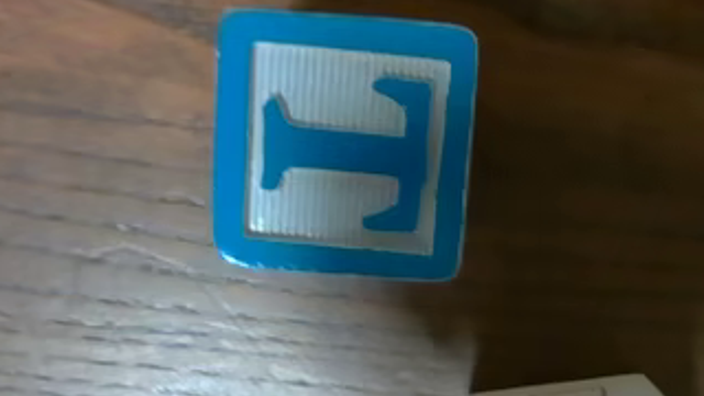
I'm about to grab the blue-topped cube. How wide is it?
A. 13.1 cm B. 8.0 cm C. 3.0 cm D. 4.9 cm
C. 3.0 cm

